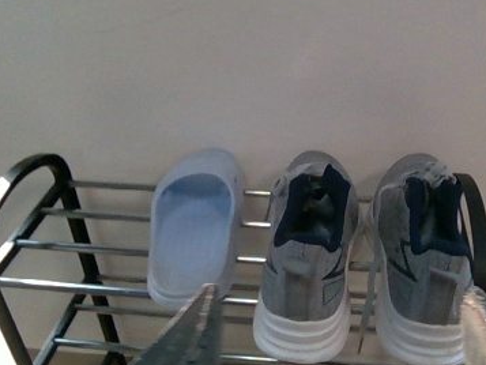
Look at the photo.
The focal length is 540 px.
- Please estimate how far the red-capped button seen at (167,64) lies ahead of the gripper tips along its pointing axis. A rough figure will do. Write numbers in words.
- not in this picture
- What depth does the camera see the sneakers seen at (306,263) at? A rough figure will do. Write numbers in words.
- forty centimetres
